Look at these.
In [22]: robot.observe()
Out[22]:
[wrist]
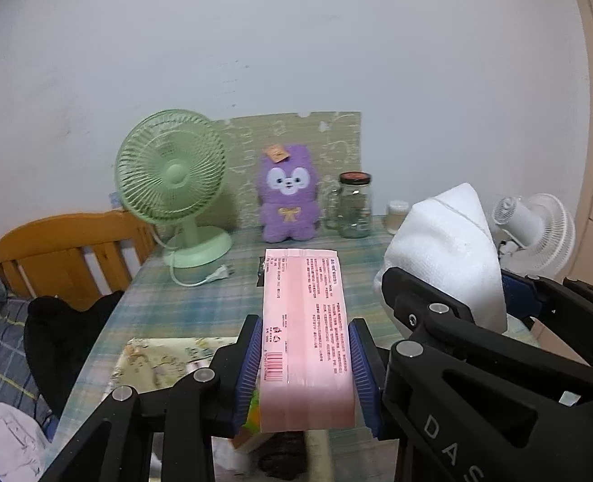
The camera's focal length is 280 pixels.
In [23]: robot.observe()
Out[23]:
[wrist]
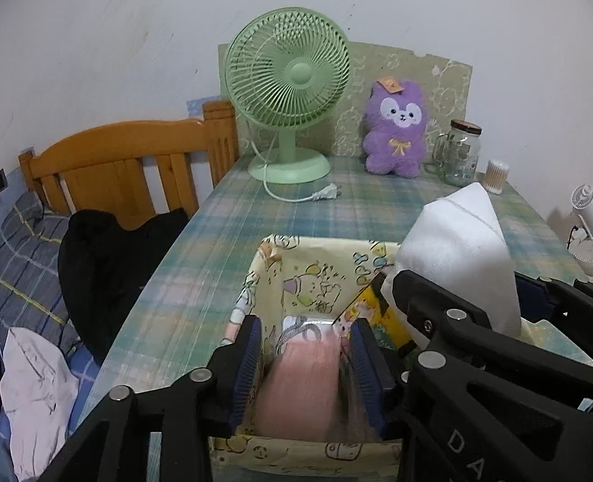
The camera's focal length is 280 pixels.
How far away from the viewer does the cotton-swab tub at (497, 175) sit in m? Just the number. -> 0.498
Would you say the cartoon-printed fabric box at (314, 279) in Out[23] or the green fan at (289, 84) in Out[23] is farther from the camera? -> green fan
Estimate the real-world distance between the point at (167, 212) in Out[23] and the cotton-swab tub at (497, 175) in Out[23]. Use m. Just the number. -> 0.891
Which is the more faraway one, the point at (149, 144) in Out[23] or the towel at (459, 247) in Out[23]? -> point at (149, 144) in Out[23]
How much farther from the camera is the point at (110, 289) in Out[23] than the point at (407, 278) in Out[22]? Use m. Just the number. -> 0.478
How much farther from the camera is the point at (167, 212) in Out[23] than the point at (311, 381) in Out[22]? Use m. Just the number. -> 0.680
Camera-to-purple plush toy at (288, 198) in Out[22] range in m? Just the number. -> 0.596
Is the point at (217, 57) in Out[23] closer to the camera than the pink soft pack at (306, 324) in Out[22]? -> nope
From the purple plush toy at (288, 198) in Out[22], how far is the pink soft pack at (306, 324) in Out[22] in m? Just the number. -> 0.496
